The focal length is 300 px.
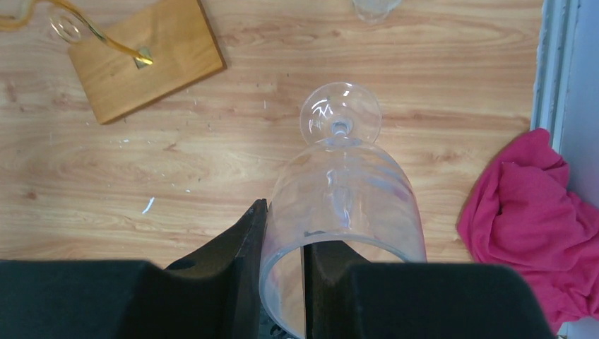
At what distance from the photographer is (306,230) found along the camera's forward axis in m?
0.10

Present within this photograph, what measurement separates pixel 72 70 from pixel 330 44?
400 mm

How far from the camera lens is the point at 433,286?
3.2cm

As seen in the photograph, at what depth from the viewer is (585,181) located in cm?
38.1

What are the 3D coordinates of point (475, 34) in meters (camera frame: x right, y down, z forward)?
(0.236, -0.175, 0.396)

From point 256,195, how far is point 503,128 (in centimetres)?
35.4

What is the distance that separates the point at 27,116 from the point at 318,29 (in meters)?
0.48

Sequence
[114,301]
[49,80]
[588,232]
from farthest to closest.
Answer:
[49,80], [588,232], [114,301]

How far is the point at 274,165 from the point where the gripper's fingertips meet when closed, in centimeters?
29.9

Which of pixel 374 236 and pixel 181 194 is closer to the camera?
pixel 374 236

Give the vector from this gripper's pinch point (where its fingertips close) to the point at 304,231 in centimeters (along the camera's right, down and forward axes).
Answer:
(0.8, 0.1, -5.2)

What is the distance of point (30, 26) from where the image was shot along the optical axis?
0.47 meters

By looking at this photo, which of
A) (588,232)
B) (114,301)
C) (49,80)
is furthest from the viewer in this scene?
(49,80)

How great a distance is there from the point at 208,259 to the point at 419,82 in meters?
0.41

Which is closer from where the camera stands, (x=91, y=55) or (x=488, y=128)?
(x=488, y=128)

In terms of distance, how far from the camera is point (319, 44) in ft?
1.38

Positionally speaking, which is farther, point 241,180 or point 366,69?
point 241,180

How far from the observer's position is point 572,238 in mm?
346

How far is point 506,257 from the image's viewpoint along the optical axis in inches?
14.55

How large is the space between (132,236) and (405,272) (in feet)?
1.77

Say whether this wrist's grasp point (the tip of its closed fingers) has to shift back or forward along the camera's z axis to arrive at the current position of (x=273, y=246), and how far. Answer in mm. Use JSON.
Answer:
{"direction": "back", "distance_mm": 46}

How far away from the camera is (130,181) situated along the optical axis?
0.48m

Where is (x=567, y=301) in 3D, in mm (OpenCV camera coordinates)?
(329, 163, 366)

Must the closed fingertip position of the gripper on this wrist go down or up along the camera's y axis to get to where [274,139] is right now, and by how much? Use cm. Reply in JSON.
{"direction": "up", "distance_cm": 6.1}

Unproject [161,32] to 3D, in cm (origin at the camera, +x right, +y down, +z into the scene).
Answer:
(-19.0, -19.0, 42.5)

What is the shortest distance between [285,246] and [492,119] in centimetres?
41.6

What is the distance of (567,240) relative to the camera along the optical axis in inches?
13.65
